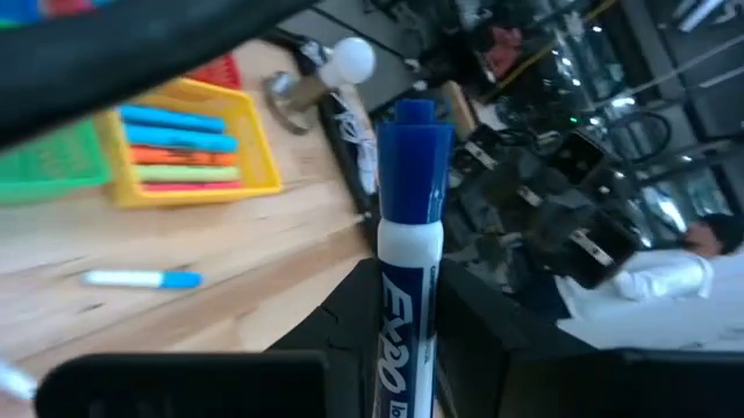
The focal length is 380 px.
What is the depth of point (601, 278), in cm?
33.4
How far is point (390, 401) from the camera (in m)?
0.101
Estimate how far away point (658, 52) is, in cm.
352.7
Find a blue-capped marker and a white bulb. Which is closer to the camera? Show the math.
Blue-capped marker: at (174, 280), depth ≈ 30.9 cm
White bulb: at (350, 67), depth ≈ 49.7 cm
Comparison: 30.9 < 49.7
Closer to the camera: blue-capped marker
